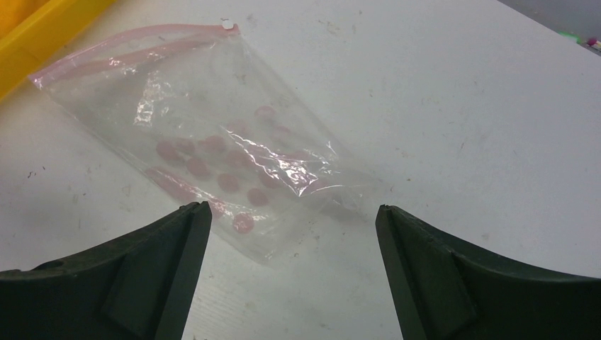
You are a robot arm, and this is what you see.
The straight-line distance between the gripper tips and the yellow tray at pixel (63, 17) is 0.415 meters.
